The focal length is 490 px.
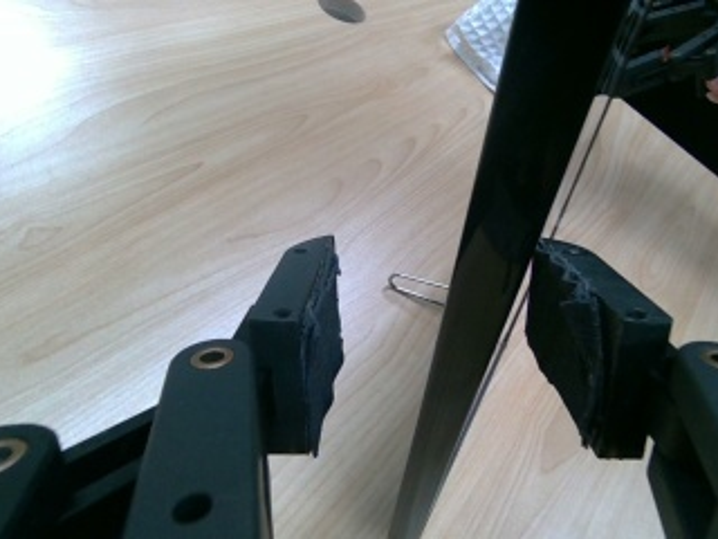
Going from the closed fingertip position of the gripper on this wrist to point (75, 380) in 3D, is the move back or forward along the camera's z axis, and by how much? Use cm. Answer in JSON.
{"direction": "forward", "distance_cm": 12.0}

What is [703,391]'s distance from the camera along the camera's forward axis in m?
0.060

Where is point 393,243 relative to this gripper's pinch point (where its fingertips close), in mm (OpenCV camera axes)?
(8, -20, 225)

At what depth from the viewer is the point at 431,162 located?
1.298 feet

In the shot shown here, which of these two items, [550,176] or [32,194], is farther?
[32,194]

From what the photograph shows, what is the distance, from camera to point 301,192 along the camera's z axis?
335 mm

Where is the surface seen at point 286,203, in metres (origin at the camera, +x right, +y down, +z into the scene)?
(-0.048, -0.044, 0.325)

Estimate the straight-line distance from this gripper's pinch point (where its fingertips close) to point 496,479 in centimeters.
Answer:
20.2

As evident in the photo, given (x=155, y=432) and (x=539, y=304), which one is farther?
(x=539, y=304)

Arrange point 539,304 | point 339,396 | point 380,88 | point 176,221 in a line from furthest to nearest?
point 380,88 → point 176,221 → point 339,396 → point 539,304

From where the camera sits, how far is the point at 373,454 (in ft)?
0.829

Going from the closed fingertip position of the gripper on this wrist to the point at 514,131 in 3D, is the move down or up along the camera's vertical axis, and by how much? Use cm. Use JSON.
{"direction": "up", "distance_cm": 2.3}

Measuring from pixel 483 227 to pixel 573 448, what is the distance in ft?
0.858

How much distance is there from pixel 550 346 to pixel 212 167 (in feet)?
0.914

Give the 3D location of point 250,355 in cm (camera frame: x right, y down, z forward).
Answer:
(-1.6, 1.3, 7.3)

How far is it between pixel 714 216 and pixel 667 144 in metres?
0.105

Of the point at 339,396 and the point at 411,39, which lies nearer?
the point at 339,396

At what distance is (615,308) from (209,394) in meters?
0.062

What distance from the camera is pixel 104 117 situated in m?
0.318

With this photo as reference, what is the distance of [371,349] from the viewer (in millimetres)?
286

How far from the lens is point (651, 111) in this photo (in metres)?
0.626

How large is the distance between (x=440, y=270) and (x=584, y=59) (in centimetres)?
27.4

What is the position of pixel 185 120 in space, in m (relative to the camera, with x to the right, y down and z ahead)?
(-0.118, -0.102, 0.338)

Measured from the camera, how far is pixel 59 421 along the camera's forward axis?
220 millimetres

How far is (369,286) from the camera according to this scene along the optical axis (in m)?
0.310

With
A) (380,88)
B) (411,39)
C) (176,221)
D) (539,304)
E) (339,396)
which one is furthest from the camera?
(411,39)

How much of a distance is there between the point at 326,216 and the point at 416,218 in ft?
0.224
